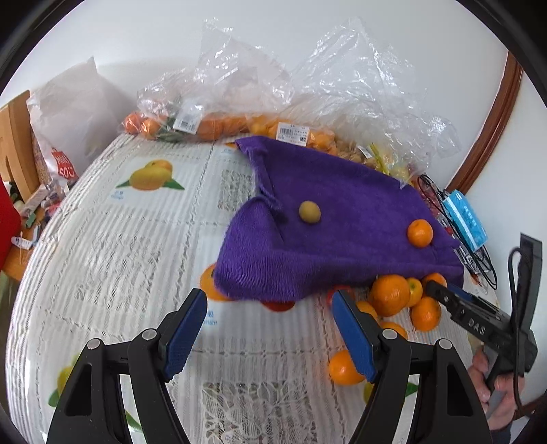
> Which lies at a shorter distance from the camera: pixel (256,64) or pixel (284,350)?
pixel (284,350)
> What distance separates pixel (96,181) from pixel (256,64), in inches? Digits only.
9.9
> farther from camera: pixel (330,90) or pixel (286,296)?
pixel (330,90)
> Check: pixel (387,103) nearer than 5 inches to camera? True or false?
false
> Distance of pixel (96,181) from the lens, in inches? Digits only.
7.6
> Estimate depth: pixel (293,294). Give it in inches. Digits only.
6.5
